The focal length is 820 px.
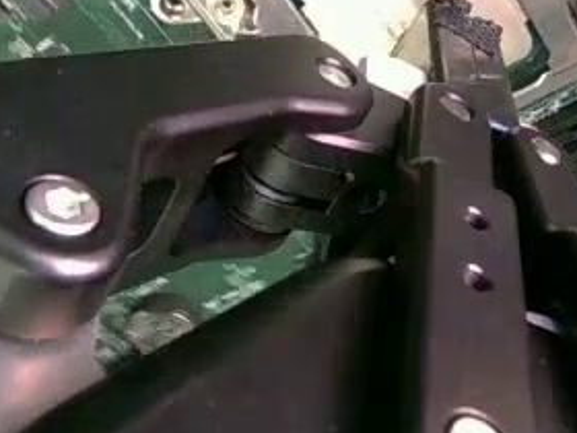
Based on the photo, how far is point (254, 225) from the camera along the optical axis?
0.376 ft

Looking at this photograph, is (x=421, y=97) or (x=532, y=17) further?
(x=532, y=17)

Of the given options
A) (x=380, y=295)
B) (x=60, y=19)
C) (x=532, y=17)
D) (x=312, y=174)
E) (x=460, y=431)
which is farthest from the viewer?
(x=60, y=19)

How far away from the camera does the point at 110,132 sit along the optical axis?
8.7 cm

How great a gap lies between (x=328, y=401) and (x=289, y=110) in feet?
0.141

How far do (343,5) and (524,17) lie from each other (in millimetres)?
40

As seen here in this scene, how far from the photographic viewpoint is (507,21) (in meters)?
0.171

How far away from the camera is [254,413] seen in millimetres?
70

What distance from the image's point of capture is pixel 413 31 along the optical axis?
6.16 inches

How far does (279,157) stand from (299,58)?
15mm

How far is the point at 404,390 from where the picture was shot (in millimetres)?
70

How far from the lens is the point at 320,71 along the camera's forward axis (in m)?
0.115

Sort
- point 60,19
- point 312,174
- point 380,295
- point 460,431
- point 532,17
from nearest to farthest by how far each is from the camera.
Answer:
point 460,431 → point 380,295 → point 312,174 → point 532,17 → point 60,19

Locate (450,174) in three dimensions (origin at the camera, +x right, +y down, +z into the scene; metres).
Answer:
(0.020, -0.005, 0.101)

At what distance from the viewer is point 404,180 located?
10.3cm

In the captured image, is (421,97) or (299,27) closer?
(421,97)

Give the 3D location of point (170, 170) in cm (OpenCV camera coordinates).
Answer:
(-1.4, -0.6, 9.8)

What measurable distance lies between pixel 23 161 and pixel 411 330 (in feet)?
0.127

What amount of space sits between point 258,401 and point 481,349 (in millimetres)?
21

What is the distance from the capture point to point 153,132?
0.296ft

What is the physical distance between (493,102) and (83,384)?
8.4 cm

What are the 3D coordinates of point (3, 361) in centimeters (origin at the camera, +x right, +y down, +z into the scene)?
(-2.4, 1.2, 7.5)

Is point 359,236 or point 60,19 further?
point 60,19
